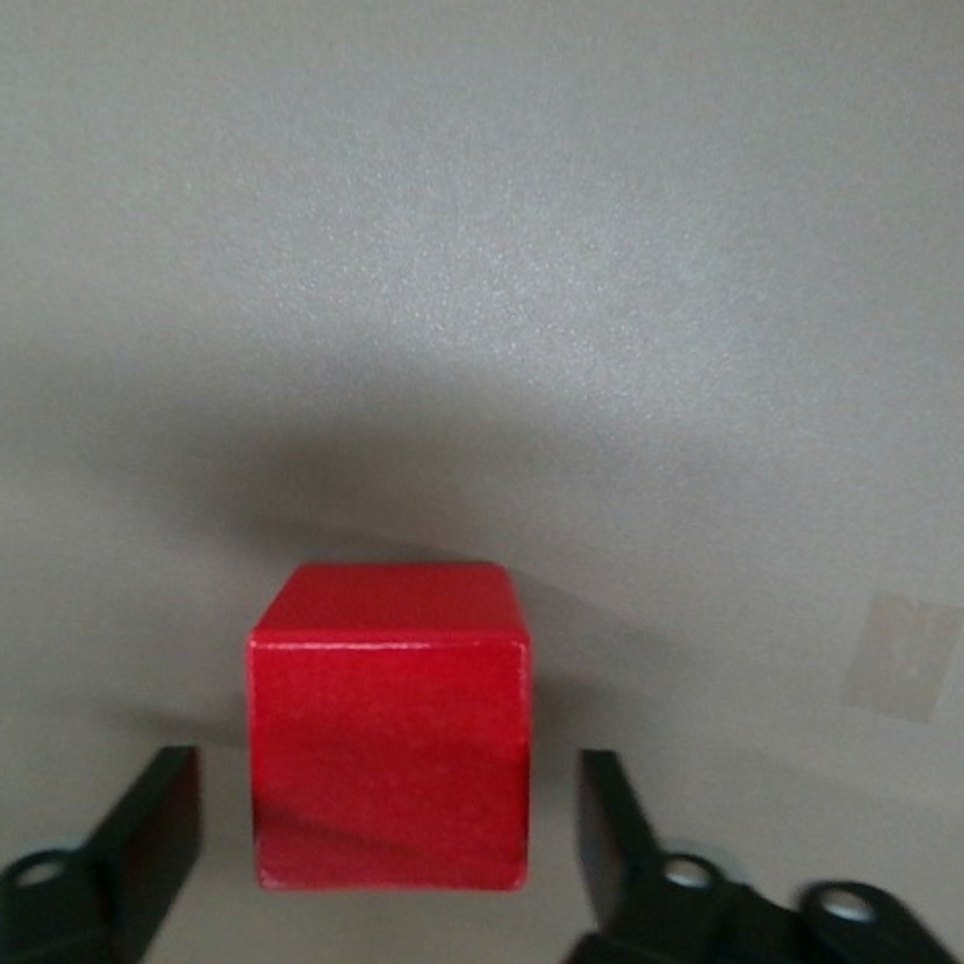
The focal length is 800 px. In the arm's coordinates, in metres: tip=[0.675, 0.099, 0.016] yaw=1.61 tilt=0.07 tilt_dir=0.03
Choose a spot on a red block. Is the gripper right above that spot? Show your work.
Red block: at (388, 728)
Spot straight below the gripper: (388, 780)
Offset right in the picture ≈ 0.002 m
Offset up in the picture ≈ 0.022 m
Picture right, in the arm's axes = (cos(yaw), sin(yaw)) = (cos(1.61), sin(1.61)) = (-0.039, 0.999)
Picture up, in the arm's axes = (-sin(yaw), cos(yaw)) = (-0.999, -0.039)
Move = offset right · picture right + offset up · picture up = 0.002 · (-0.039, 0.999) + 0.022 · (-0.999, -0.039) = (-0.022, 0.001) m
Target = tip + move = (0.675, 0.099) + (-0.022, 0.001) = (0.653, 0.100) m
Length of the move = √((-0.022)² + 0.001²) = 0.022 m
Lined up (within 0.02 m)? 0.022 ≥ 0.02, so no
